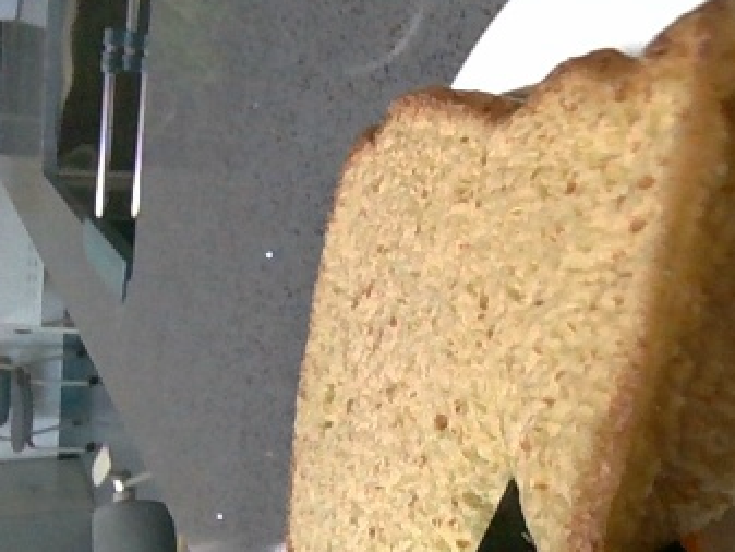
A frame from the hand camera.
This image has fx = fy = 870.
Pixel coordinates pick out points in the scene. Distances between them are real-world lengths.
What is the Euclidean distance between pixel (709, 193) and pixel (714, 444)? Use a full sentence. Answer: Measured in 3D, the distance from pixel (709, 193) to pixel (714, 444) is 2.2 cm.
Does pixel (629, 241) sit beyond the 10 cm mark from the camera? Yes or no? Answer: No.
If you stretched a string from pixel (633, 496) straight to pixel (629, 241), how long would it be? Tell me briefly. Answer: The 3D distance between pixel (633, 496) and pixel (629, 241) comes to 2.2 cm.
